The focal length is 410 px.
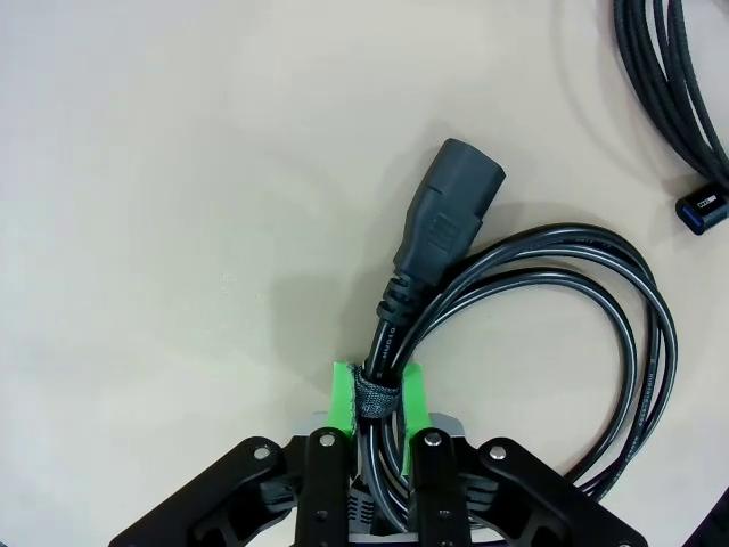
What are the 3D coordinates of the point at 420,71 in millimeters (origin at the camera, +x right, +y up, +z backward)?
(18, 70, -124)

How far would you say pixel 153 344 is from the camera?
5.99 inches

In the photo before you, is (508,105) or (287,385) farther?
(287,385)

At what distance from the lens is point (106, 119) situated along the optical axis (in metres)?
0.123

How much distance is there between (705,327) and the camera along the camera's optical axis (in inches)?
6.31

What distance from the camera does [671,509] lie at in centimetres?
21.1

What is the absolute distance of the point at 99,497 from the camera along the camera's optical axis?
18.4cm

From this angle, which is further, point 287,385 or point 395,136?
point 287,385

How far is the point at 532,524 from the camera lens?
86mm

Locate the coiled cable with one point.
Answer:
(447, 217)

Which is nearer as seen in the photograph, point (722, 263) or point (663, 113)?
point (663, 113)

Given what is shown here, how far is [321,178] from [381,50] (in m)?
0.048

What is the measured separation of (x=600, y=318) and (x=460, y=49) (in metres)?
0.120

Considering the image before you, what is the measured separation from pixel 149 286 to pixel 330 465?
0.324 ft

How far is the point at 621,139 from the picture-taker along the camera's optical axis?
13.1cm

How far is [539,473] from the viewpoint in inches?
3.70

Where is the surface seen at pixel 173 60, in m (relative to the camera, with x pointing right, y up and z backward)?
(-0.067, 0.077, -0.118)

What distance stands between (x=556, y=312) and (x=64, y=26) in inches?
9.13
